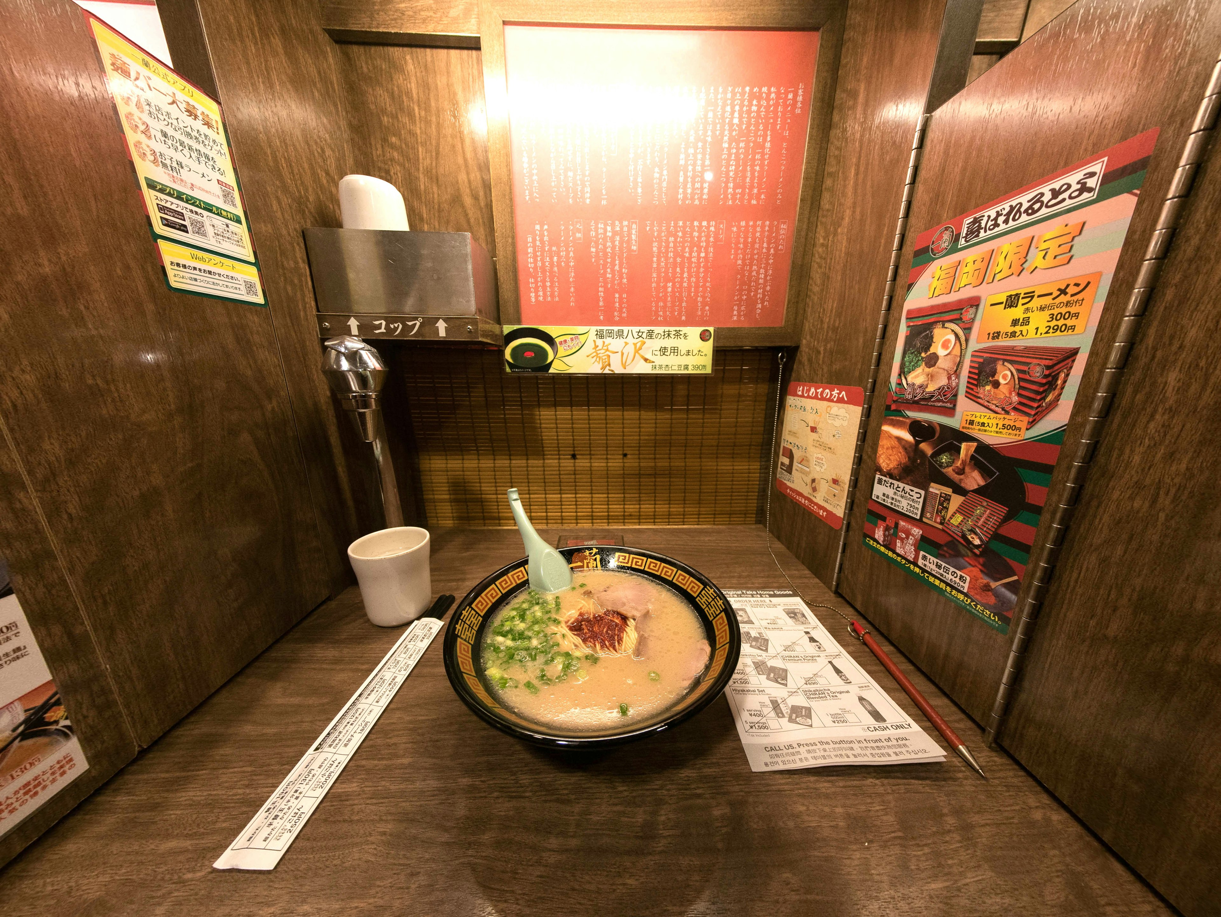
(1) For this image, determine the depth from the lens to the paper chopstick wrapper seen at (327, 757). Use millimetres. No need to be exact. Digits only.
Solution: 276
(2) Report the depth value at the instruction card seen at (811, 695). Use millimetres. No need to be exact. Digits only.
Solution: 313
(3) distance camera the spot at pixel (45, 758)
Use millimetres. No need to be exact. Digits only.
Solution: 236
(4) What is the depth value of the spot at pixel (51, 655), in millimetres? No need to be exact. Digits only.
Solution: 238
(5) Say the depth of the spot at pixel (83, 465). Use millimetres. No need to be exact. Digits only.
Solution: 250
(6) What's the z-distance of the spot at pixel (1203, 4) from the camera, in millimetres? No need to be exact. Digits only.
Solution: 200
